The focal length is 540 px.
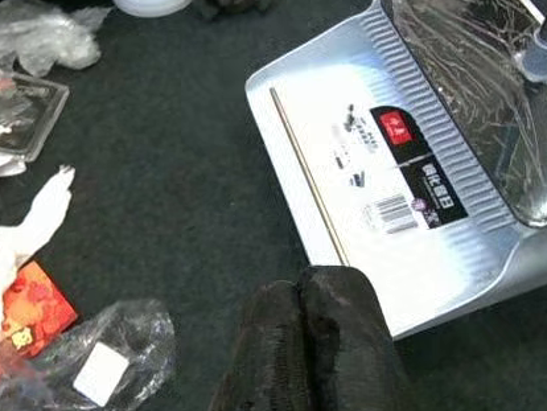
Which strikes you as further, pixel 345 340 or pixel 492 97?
pixel 492 97

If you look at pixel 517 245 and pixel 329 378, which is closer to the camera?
pixel 329 378

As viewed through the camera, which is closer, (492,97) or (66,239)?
(492,97)

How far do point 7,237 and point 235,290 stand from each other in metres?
0.19

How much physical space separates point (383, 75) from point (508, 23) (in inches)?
3.79

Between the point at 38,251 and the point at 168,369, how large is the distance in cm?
15.9

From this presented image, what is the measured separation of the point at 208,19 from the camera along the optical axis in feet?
1.93

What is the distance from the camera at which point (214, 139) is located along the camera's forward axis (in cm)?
49.6

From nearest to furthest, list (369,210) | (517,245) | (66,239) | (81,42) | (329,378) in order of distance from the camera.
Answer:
(329,378)
(517,245)
(369,210)
(66,239)
(81,42)

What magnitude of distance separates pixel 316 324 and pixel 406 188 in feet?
1.06

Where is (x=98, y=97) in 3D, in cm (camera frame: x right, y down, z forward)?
(-17.3, -10.8, 53.2)

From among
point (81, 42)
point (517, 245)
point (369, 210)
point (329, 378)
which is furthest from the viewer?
point (81, 42)

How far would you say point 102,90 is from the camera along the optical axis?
536mm

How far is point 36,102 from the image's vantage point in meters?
0.52

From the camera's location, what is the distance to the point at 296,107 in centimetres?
43.5

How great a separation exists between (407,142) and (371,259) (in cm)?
9.5

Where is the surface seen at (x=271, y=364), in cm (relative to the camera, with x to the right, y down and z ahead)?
(0.0, 2.1, 7.0)

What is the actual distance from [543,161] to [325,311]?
0.29 meters

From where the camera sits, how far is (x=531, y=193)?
31.0 cm

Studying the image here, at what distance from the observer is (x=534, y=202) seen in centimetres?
30.7

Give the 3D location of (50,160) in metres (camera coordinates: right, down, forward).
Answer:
(-0.204, -0.041, 0.490)

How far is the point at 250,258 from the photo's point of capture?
42.9 cm

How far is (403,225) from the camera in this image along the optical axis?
375 mm
